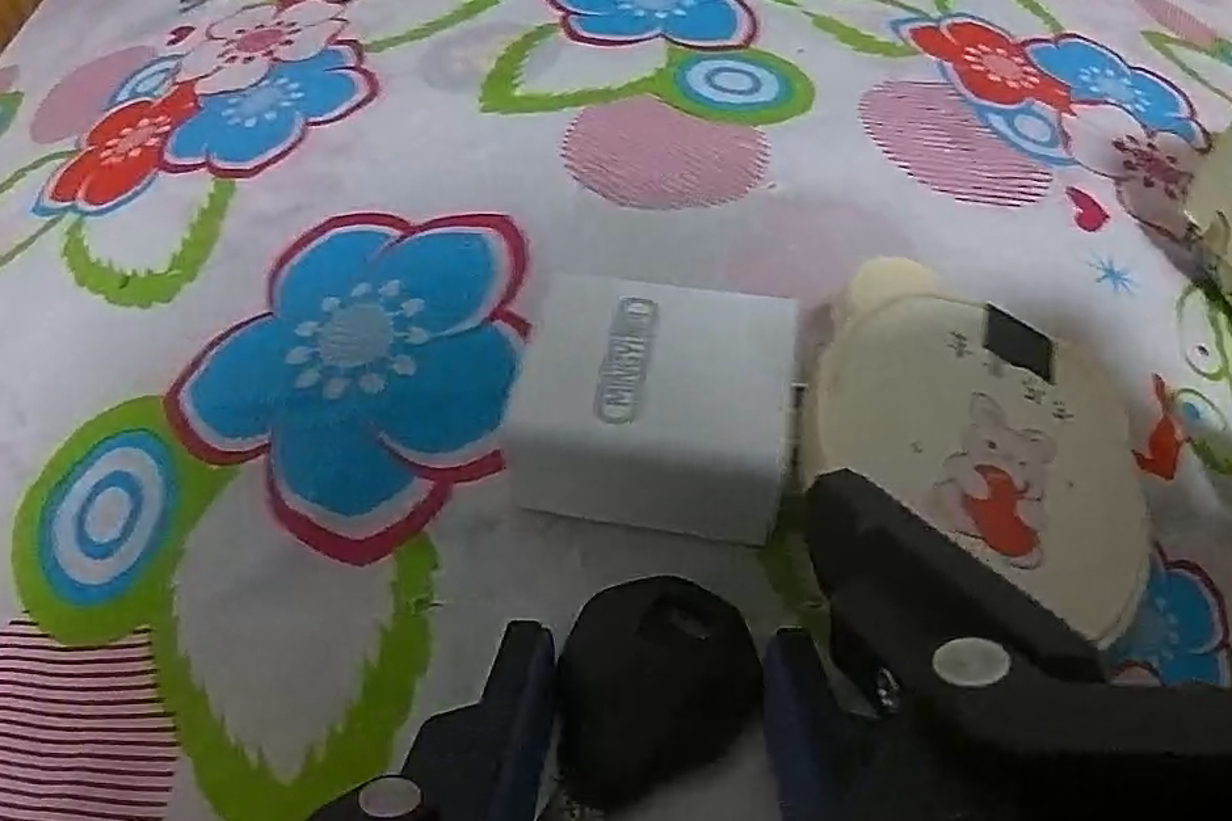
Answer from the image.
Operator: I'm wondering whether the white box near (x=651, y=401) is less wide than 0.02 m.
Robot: No.
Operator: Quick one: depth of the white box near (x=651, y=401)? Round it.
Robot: Around 13 cm.
